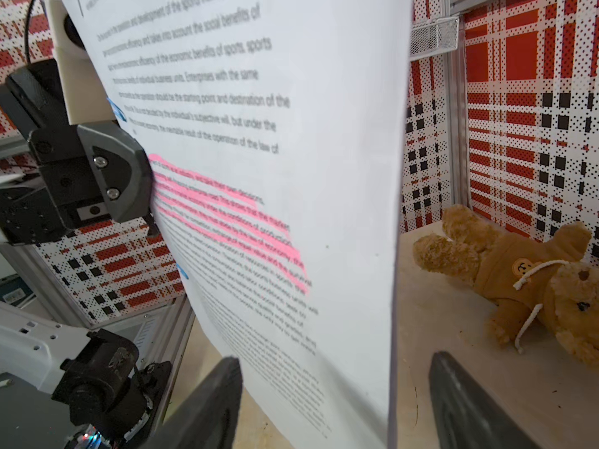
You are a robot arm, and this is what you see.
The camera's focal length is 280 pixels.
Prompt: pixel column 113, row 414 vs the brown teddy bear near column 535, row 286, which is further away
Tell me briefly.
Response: It's pixel column 113, row 414.

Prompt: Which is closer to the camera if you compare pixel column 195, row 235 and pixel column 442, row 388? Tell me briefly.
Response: Pixel column 442, row 388, it seems.

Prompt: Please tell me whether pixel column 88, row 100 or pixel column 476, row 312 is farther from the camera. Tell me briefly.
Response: The more distant is pixel column 476, row 312.

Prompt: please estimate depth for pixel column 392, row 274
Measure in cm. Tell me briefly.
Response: Roughly 6.5 cm from the viewpoint.

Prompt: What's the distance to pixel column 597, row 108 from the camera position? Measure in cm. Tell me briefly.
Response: Roughly 36.0 cm.

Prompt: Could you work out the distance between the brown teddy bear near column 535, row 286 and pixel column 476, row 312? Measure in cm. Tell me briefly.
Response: Estimated: 10.8 cm.

